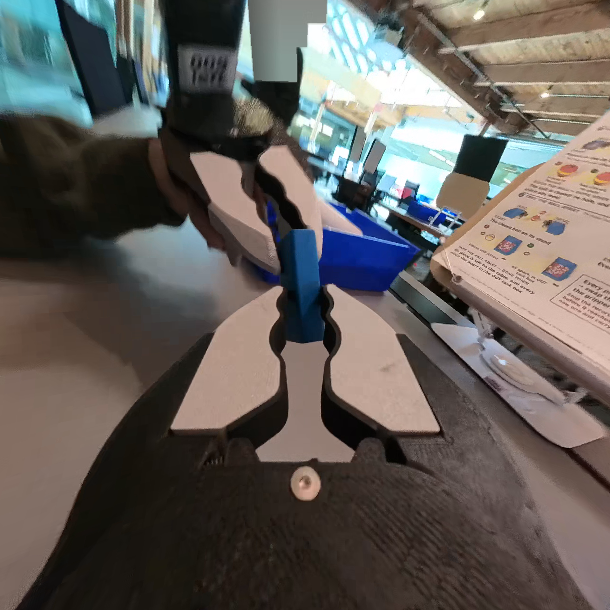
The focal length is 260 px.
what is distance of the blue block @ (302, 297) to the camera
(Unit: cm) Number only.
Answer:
13.4
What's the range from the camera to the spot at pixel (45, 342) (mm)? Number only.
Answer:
188
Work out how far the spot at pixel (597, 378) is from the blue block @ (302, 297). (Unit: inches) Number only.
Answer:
12.0
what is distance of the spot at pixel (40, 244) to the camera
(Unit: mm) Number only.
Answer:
240
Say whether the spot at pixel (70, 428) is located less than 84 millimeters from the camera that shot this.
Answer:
No.
